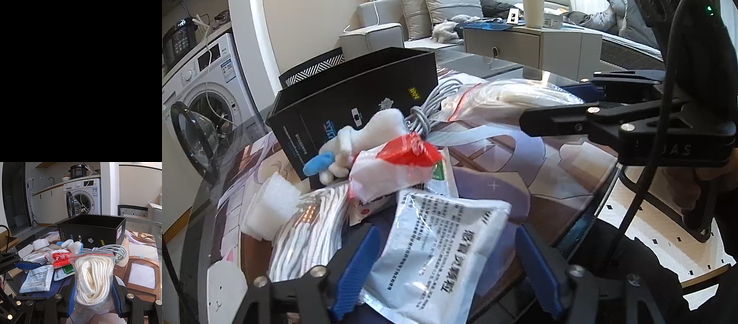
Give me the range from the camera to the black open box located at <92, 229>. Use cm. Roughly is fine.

23cm

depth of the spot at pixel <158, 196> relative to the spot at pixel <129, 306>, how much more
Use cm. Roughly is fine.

102cm

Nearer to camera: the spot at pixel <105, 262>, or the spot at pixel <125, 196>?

The spot at pixel <105, 262>

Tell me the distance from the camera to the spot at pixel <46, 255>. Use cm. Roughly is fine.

21cm

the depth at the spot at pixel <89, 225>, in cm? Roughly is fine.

36cm

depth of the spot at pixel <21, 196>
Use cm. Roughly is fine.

200cm

